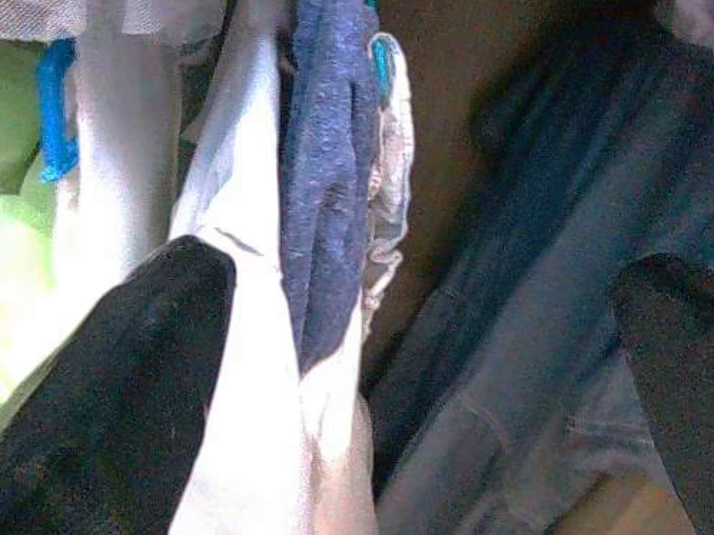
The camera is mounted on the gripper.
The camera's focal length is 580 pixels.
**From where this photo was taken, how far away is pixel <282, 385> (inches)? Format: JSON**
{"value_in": 7.1}

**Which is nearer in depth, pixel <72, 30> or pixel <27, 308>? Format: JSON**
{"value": "pixel <72, 30>"}

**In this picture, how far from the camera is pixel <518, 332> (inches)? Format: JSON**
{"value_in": 14.1}

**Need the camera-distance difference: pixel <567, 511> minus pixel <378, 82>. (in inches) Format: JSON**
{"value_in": 6.2}

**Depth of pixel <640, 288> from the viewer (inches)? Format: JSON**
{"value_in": 3.6}

